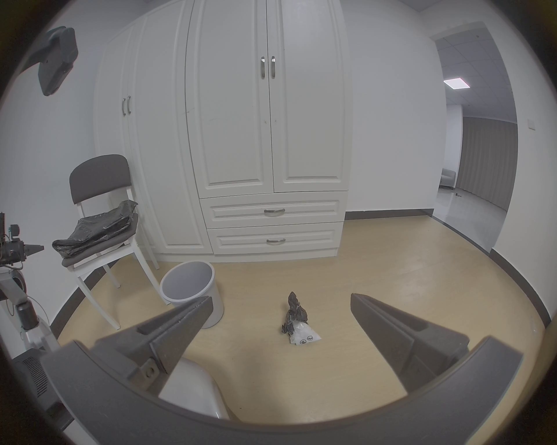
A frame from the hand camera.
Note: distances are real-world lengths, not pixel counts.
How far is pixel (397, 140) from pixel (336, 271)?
~1381 millimetres
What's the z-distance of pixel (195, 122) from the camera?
It's 567 millimetres away.
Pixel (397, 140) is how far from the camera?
1102 millimetres, roughly.
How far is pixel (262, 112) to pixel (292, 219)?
I'd say 548 millimetres.
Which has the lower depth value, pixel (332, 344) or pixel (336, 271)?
Looks like pixel (332, 344).
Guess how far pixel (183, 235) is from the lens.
I'd estimate 829 millimetres.
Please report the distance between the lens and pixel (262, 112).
I'd estimate 575 millimetres.
